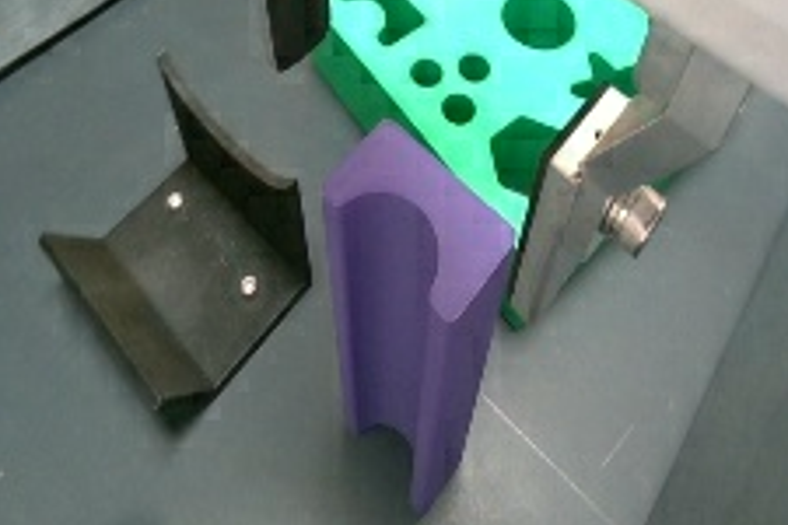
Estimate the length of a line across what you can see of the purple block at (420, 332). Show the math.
Physical size ~ 14.8 cm
Edges: (420, 145), (420, 509)
Apparent size = 509 - 145 = 364 px
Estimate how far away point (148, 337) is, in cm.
30.5
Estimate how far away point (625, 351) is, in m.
0.32
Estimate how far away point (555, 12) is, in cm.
40.1
